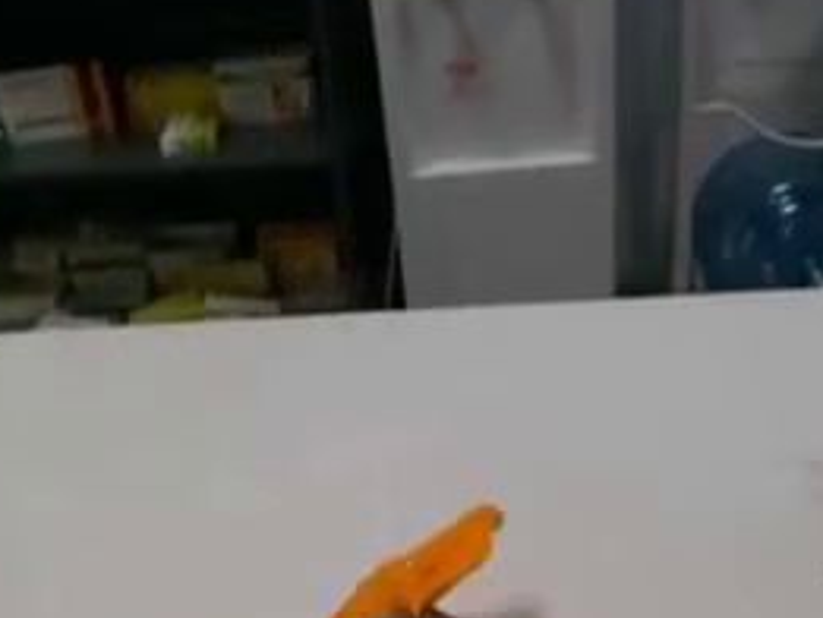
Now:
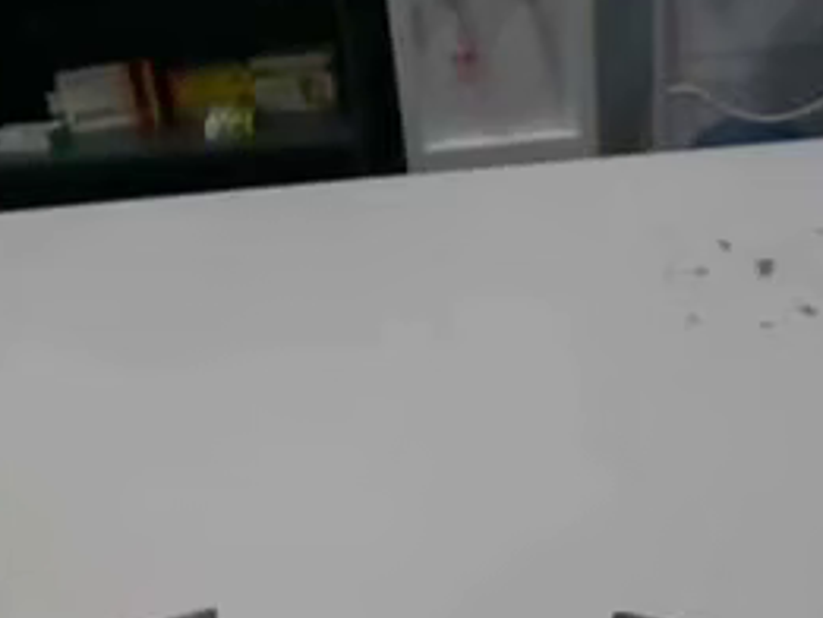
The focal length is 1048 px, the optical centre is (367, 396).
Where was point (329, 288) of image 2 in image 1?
[241, 568]
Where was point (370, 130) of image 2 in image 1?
[351, 148]
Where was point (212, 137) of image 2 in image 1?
[170, 152]
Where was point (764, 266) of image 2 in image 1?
out of view
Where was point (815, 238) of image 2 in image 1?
out of view
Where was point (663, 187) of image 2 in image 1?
[795, 368]
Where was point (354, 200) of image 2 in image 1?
[298, 363]
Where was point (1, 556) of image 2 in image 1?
out of view
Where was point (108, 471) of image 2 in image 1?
out of view
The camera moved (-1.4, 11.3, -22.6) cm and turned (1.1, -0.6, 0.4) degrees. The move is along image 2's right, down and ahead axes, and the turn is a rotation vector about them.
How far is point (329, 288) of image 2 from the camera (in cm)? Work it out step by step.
Match in image 1: (241, 568)
Lens distortion: small
Without the rotation = (241, 568) rotated by (-1.1, 0.6, -0.4) degrees = (253, 589)
Disparity in y = 589 - 288 = 301 px
Pixels from centre = 589 - 396 = 193 px
Depth = (focal length × move down - pixels from centre × move ahead) / disparity = (1048 × 11.3 - 193 × (-22.6)) / 301 = (11842.4 - (-4361.8)) / 301 = 16204.2 / 301 = 53.8 cm
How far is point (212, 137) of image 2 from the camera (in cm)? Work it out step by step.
Match in image 1: (170, 152)
Lens distortion: small
Without the rotation = (170, 152) rotated by (-1.1, 0.6, -0.4) degrees = (181, 175)
Disparity in y = 175 - 137 = 38 px
Pixels from centre = 175 - 396 = -221 px
Depth = (focal length × move down - pixels from centre × move ahead) / disparity = (1048 × 11.3 - (-221) × (-22.6)) / 38 = (11842.4 - 4994.6) / 38 = 6847.8 / 38 = 180.2 cm
